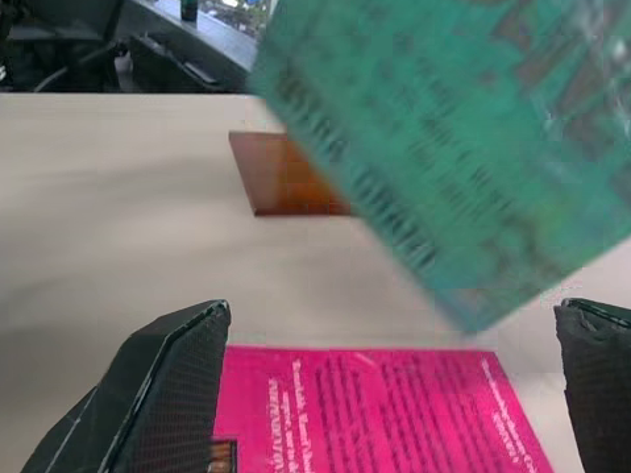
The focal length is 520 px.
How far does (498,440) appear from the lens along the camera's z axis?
0.269 meters

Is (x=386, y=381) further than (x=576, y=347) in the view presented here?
Yes

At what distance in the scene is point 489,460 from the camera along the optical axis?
258 millimetres

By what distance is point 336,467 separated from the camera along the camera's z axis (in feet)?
0.799

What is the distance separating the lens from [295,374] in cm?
29.0

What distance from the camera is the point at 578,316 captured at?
0.093 metres

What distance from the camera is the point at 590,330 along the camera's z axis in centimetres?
8.6

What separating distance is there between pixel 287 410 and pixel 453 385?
0.102 metres

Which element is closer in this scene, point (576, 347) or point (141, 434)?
point (141, 434)

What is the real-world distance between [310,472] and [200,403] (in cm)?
17.5

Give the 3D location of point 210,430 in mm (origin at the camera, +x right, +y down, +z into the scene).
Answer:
(-19, 34, 91)

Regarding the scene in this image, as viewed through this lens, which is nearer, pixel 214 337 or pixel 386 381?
pixel 214 337

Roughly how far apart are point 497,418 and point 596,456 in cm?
22.1

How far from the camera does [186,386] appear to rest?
0.079 meters

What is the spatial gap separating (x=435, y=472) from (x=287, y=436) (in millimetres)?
75

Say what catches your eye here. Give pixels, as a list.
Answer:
- teal book [548, 95]

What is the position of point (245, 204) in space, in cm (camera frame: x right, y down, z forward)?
(-5.9, -2.7, 45.1)

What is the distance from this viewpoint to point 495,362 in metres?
0.321
